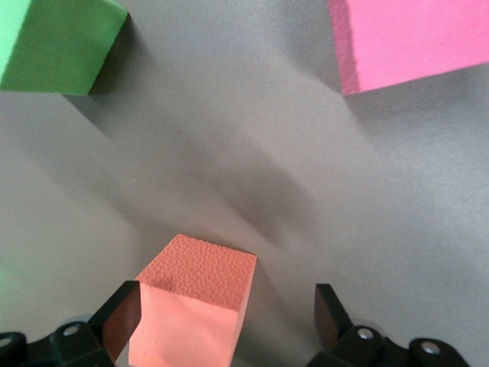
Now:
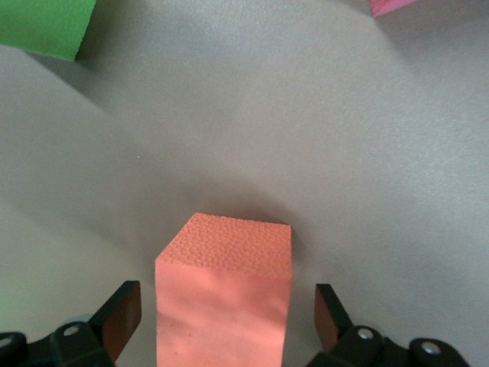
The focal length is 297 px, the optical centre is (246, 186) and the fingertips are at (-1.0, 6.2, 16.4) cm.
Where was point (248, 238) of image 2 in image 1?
[216, 266]
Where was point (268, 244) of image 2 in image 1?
[231, 274]
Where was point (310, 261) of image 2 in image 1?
[273, 289]
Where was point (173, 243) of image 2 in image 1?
[152, 265]
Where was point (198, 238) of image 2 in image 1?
[173, 261]
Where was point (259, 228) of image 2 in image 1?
[228, 256]
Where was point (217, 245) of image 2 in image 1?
[187, 270]
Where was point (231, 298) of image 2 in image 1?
[190, 318]
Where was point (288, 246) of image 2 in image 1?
[247, 278]
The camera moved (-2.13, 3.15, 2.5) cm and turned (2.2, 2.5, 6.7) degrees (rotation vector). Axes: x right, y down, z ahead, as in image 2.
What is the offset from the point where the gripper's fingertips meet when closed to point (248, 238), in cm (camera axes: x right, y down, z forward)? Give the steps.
Match in image 1: (216, 266)
Lens distortion: small
Without the rotation = (216, 266) rotated by (-2.2, -2.5, -6.7) degrees = (213, 283)
Disparity in y = 283 - 238 = 45 px
Pixels from centre = 283 - 186 = 97 px
Depth = (focal length · move down - pixels from centre · move ahead) / disparity = (297 · 3.15 - 97 · 2.5) / 45 = (935.55 - 242.5) / 45 = 693.05 / 45 = 15.4 cm
Right of the camera = (x - centre x) · depth / focal length = (248 - 246) · 15.4 / 297 = 0.1 cm
Down from the camera = (y - centre y) · depth / focal length = (238 - 186) · 15.4 / 297 = 2.7 cm
From the fingertips = (right, down, depth) - fingertips = (0.1, 2.7, 15.4) - (-1.0, 6.2, 16.4) = (1.1, -3.5, -1.0) cm
Between the fingers? no
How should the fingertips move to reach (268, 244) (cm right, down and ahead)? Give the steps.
Match in image 1: (231, 274)
Lens distortion: small
Without the rotation = (231, 274) rotated by (-2.2, -2.5, -6.7) degrees = (229, 289)
Disparity in y = 289 - 244 = 45 px
Pixels from centre = 289 - 186 = 103 px
Depth = (focal length · move down - pixels from centre · move ahead) / disparity = (297 · 3.15 - 103 · 2.5) / 45 = (935.55 - 257.5) / 45 = 678.05 / 45 = 15.1 cm
Right of the camera = (x - centre x) · depth / focal length = (268 - 246) · 15.1 / 297 = 1.1 cm
Down from the camera = (y - centre y) · depth / focal length = (244 - 186) · 15.1 / 297 = 2.9 cm
From the fingertips = (right, down, depth) - fingertips = (1.1, 2.9, 15.1) - (-1.0, 6.2, 16.4) = (2.1, -3.3, -1.3) cm
Between the fingers? no
